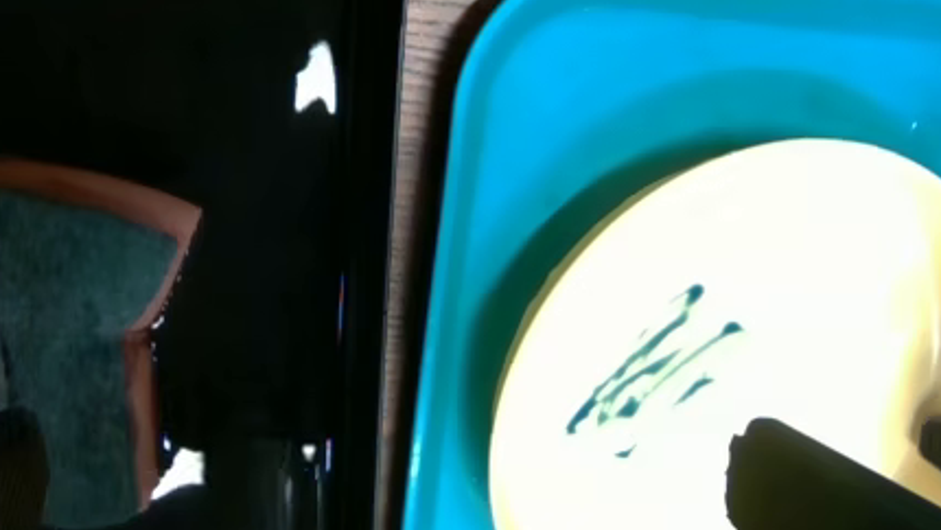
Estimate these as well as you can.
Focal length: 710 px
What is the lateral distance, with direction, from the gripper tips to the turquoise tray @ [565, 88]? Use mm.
53 mm to the right
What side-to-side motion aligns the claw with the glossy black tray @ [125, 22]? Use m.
0.07 m to the left
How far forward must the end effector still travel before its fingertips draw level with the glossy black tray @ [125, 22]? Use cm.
12 cm
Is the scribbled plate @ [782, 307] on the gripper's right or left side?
right
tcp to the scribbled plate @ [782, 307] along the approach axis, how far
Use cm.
13 cm
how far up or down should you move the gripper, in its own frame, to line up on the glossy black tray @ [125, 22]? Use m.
0.03 m up
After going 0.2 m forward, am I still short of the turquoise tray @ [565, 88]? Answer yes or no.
no
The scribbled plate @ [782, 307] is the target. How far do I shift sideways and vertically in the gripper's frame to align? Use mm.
133 mm to the right, 65 mm down
